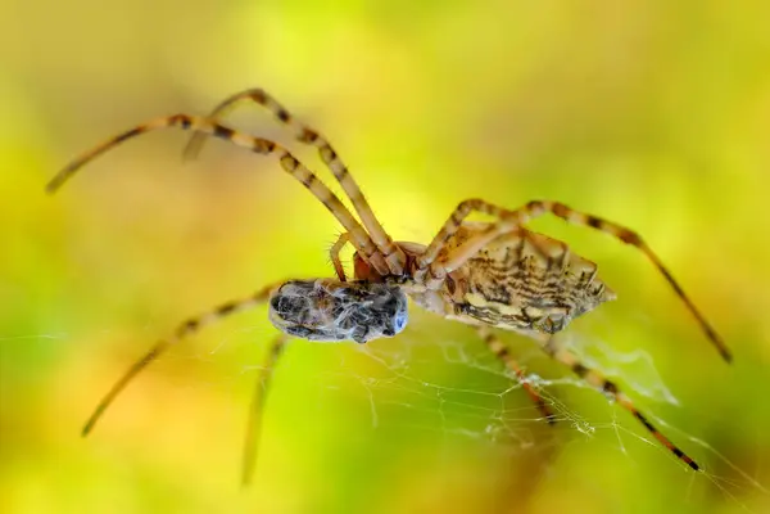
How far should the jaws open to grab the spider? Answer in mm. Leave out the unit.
27

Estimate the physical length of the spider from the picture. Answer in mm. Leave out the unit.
53

